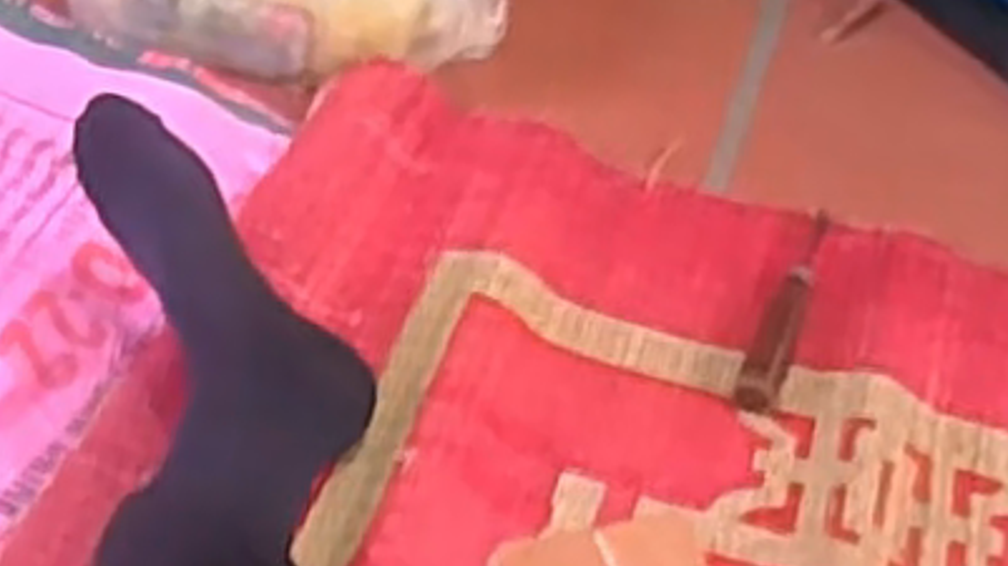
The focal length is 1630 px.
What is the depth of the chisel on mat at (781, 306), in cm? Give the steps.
Edges: (824, 213), (747, 412)
True size ≈ 12.1 cm
Apparent size = √((824 - 747)² + (412 - 213)²) = 213 px
Distance from the camera = focal length × true size / apparent size = 1630 × 12.1 / 213 = 92.6 cm
